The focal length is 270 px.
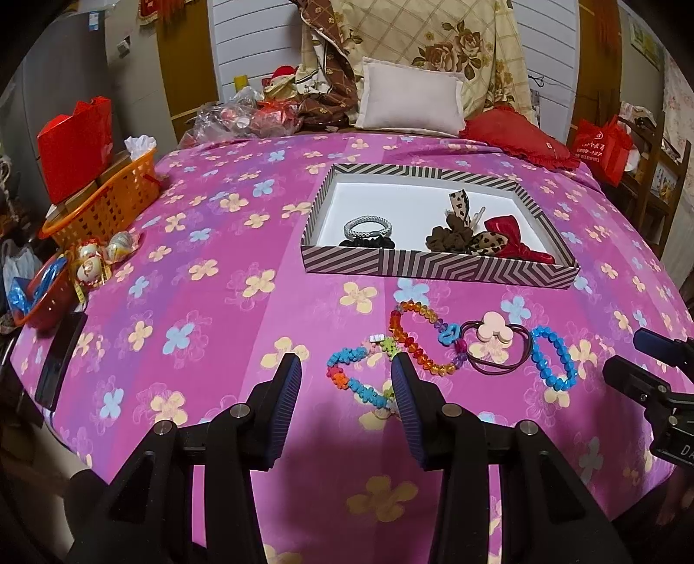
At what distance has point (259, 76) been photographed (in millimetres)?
873

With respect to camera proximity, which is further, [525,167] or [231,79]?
[231,79]

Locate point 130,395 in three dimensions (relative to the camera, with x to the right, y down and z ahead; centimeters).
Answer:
(-21.3, 10.2, 18.2)

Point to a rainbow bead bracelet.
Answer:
(416, 343)

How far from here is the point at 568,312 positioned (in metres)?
0.228

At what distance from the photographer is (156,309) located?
10.09 inches

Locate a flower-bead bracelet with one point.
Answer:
(355, 381)

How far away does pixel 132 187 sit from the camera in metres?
0.395

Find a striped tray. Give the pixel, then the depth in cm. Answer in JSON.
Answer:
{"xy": [437, 265], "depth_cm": 25.1}

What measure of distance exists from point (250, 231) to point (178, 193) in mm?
307

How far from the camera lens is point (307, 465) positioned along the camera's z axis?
156 mm

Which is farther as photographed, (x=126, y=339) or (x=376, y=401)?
(x=126, y=339)

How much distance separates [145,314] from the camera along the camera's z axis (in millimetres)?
252

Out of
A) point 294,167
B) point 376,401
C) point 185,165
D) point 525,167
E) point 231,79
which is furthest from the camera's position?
point 231,79

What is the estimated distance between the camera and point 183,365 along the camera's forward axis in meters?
0.209

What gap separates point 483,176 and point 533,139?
48.2 cm

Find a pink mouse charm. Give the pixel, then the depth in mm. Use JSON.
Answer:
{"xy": [494, 326], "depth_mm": 219}

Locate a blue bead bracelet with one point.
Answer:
[552,357]

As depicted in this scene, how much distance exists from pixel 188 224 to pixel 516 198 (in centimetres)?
55.7

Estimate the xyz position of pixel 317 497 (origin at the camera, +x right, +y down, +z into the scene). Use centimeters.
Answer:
(-2.0, 13.9, 13.9)

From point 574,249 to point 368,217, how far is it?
33.8cm

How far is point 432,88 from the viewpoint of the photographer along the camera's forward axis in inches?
30.07

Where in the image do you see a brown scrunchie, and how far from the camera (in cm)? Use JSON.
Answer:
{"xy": [452, 237], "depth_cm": 27.3}
